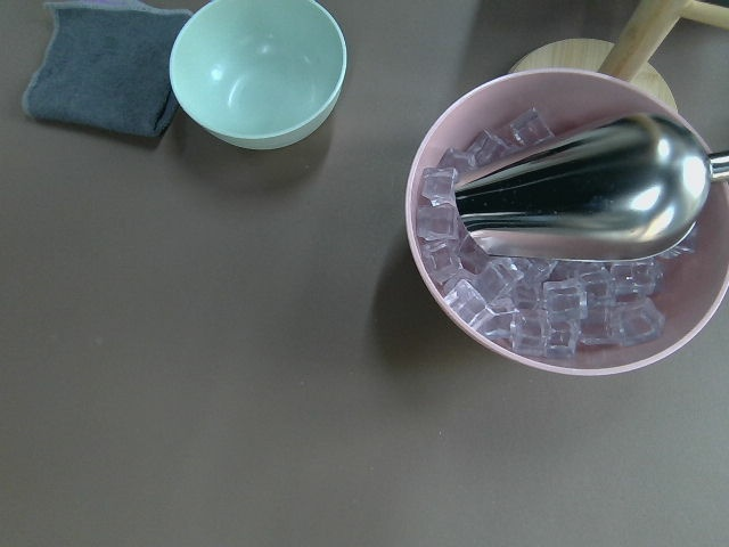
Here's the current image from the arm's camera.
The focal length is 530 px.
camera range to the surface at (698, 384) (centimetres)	38
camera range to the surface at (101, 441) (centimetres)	38
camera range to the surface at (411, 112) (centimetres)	45
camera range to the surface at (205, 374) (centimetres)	39
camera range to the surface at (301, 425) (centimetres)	38
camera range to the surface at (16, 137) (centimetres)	45
